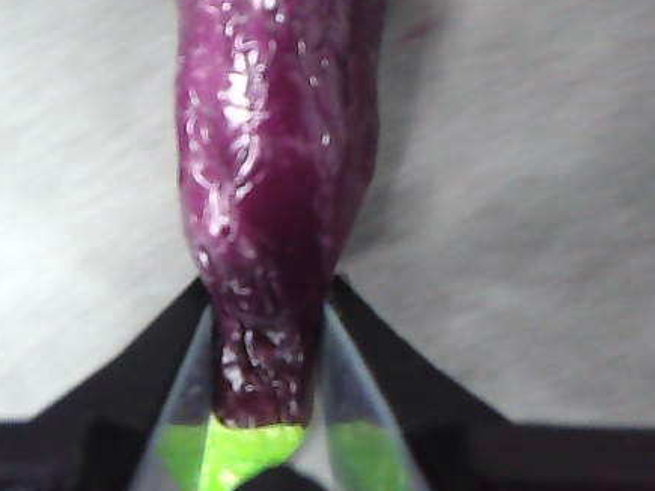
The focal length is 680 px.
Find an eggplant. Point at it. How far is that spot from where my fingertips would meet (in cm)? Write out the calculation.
Where the fingertips would meet: pixel (268, 291), depth ≈ 13.4 cm
Eggplant: pixel (280, 89), depth ≈ 9.7 cm
Ahead = object depth - fingertip depth = 9.7 - 13.4 = -3.7 cm
Right of the fingertips ≈ 0.2 cm
Down from the fingertips ≈ -3.6 cm
Straight-line distance = √(ahead² + right² + down²) = √((-3.7)² + 0.2² + (-3.6)²) = 5.2 cm
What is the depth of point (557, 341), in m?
0.129
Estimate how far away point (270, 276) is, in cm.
10.5
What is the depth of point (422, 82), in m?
0.130
